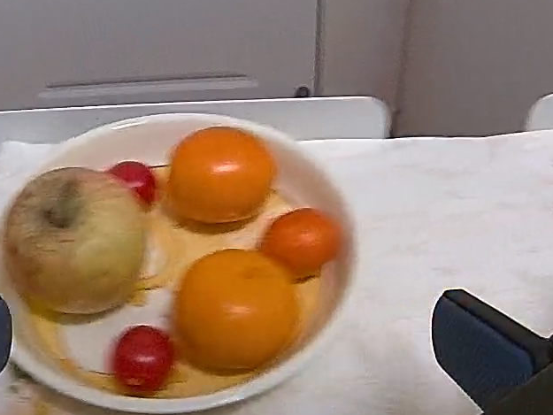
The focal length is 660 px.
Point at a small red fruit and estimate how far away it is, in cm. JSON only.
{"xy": [143, 352], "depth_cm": 27.8}
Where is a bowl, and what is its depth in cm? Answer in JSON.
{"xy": [65, 352], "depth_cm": 30.8}
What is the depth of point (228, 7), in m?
1.317
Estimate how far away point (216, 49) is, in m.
1.380
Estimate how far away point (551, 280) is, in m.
0.332
